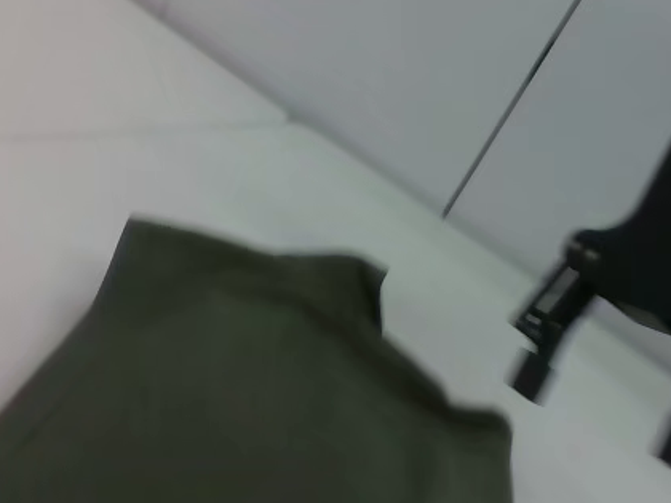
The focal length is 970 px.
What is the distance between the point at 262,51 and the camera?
3.344ft

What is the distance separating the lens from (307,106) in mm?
1008

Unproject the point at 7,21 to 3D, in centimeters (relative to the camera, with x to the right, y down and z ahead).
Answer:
(-26.9, -19.0, 82.2)

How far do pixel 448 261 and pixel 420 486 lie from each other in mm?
356

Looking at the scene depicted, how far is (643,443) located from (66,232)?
1.436 feet

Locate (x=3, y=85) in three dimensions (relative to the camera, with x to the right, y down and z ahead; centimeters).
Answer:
(-23.4, -11.8, 70.8)

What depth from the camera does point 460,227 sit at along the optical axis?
3.117ft

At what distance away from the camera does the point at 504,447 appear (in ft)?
1.884

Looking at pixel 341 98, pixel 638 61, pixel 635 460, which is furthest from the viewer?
pixel 341 98

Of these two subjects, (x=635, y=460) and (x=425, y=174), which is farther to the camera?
(x=425, y=174)

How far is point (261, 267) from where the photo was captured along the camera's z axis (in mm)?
622

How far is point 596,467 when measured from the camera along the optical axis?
64.6 cm

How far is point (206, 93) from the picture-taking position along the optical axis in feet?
3.017

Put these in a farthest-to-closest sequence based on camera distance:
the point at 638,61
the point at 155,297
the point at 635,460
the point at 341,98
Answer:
the point at 341,98 → the point at 638,61 → the point at 635,460 → the point at 155,297

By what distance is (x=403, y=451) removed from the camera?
538 millimetres

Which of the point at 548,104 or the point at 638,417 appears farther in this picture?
the point at 548,104

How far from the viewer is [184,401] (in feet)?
1.580

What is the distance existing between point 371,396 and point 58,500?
22.3 centimetres

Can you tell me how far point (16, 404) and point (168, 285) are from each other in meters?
0.158

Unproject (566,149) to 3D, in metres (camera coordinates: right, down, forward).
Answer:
(0.213, -0.095, 0.889)

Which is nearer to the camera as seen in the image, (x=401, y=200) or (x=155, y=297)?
(x=155, y=297)

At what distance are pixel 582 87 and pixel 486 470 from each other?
439mm

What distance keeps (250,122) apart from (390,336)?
33.1cm
